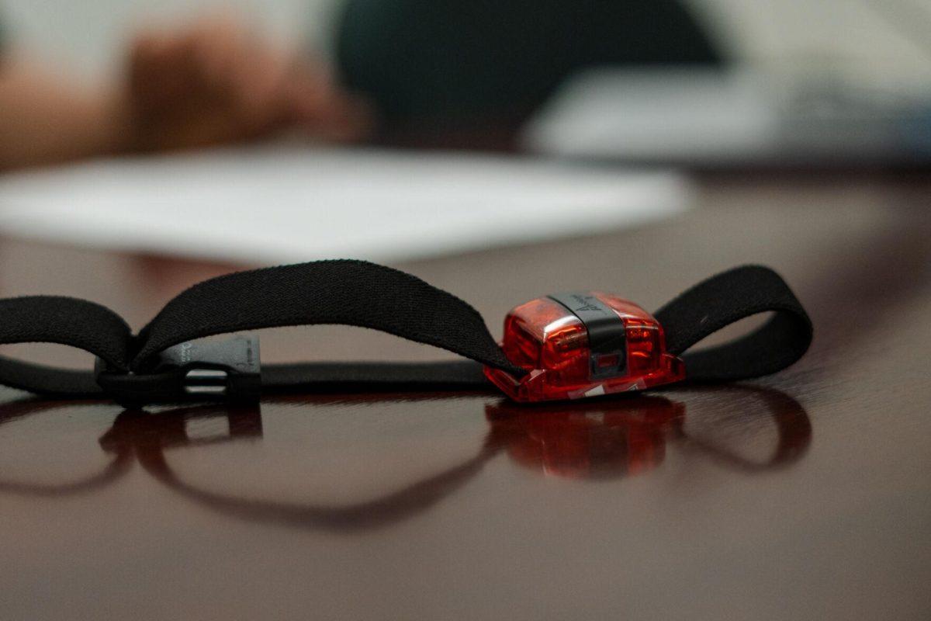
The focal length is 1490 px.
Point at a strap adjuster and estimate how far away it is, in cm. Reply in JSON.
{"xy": [192, 373], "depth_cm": 37.3}
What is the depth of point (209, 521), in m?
0.31
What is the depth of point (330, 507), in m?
0.31
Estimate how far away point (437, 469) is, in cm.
33.1
